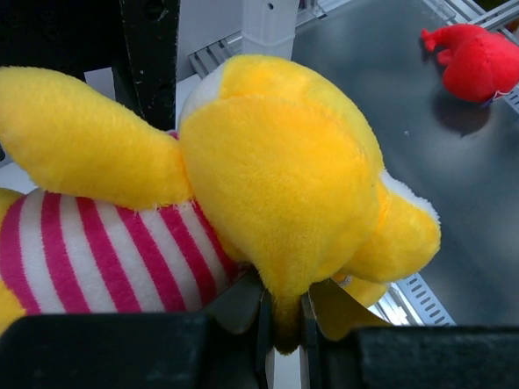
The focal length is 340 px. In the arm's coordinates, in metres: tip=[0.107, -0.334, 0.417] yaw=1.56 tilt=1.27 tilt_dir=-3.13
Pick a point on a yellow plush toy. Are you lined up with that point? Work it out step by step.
Yellow plush toy: pixel (142, 219)
Where the gripper would land if lowered vertically: (286, 255)
Offset right in the image ≈ -0.037 m
Offset up in the image ≈ -0.004 m
Image right, in the arm's axes = (cos(yaw), sin(yaw)) = (cos(1.56), sin(1.56)) = (0.011, 1.000)
Image up, in the arm's axes = (-sin(yaw), cos(yaw)) = (-1.000, 0.011)
Move = offset right · image right + offset up · image up = -0.037 · (0.011, 1.000) + (-0.004) · (-1.000, 0.011) = (0.004, -0.037) m
Goal = tip + move = (0.107, -0.334) + (0.004, -0.037) = (0.111, -0.371) m
Distance to move = √(0.004² + (-0.037)²) = 0.037 m
Lined up (within 0.02 m)? 0.037 ≥ 0.02, so no
